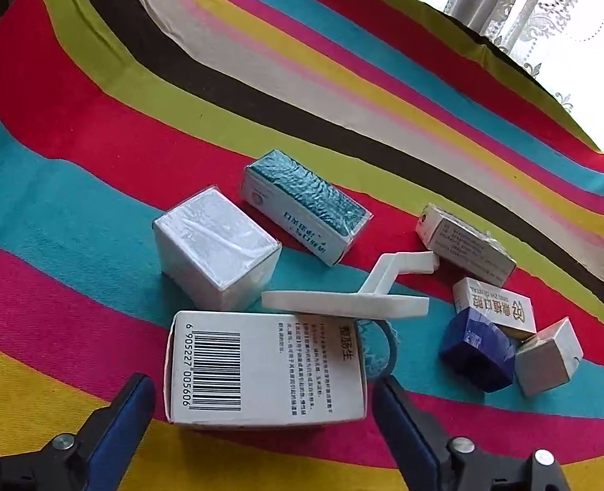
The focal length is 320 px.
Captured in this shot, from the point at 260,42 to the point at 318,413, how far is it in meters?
0.335

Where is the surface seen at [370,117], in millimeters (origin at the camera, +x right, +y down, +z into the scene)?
(72, -132, 304)

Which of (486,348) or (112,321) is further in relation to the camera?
(486,348)

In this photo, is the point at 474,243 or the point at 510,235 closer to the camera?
the point at 474,243

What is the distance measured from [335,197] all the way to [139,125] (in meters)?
0.134

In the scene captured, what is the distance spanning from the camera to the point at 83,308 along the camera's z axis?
0.117m

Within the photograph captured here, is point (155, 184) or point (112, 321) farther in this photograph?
point (155, 184)

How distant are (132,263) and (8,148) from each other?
4.17 inches

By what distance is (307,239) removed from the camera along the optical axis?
0.563ft

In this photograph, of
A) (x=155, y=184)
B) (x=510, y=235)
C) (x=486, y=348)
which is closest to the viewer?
(x=486, y=348)

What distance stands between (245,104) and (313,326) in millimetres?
199

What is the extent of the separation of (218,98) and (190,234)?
159 mm

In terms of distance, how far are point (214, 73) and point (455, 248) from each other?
230mm

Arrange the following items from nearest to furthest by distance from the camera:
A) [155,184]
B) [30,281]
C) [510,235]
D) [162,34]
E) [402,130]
[30,281], [155,184], [162,34], [510,235], [402,130]

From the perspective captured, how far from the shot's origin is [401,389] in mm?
96

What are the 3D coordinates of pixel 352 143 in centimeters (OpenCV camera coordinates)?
(4.5, -8.8, 26.4)

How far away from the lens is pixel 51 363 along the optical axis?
97mm

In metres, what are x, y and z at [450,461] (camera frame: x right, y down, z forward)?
(0.041, 0.053, 0.062)

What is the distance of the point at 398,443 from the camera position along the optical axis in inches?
3.26

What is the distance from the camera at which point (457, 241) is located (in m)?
0.186

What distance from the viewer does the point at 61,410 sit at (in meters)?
0.090

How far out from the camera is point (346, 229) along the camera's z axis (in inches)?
6.38

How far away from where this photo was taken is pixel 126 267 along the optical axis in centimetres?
13.9
